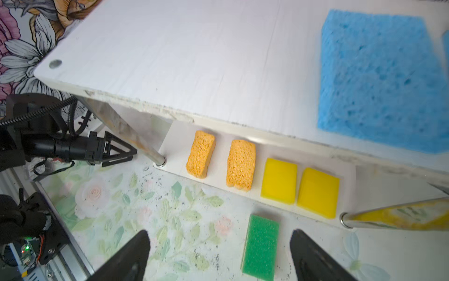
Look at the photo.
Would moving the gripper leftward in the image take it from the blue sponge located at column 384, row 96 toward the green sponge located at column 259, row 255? yes
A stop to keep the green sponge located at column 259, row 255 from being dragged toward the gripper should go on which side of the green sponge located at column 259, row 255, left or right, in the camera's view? left
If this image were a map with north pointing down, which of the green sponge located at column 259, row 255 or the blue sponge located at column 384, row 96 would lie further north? the green sponge
